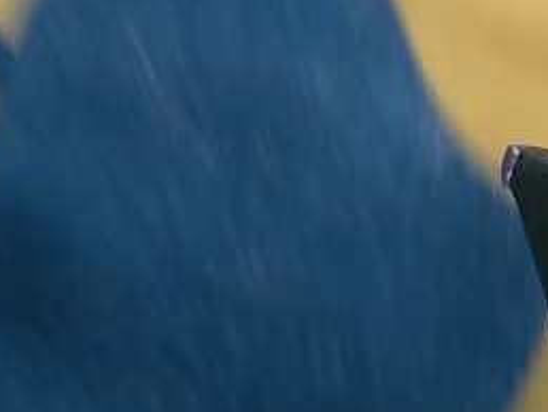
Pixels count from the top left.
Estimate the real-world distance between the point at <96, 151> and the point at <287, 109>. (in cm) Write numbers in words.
three centimetres
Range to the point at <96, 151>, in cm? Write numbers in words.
twelve centimetres
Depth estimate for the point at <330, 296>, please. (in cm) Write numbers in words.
thirteen centimetres
